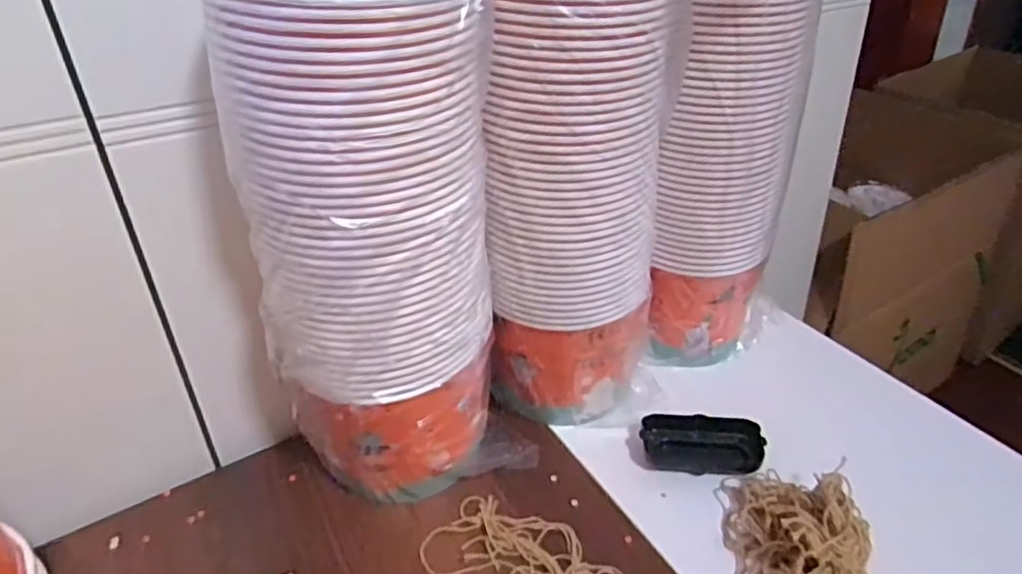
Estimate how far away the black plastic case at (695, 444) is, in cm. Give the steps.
Edge pixels: (640, 439), (766, 442)
True size: about 11.8 cm
Size in the image = sqrt((766 - 640)^2 + (442 - 439)^2) = 126 px
Focal length: about 640 px
Distance from the camera = focal length * true size / size in the image = 640 * 11.8 / 126 = 59.9 cm
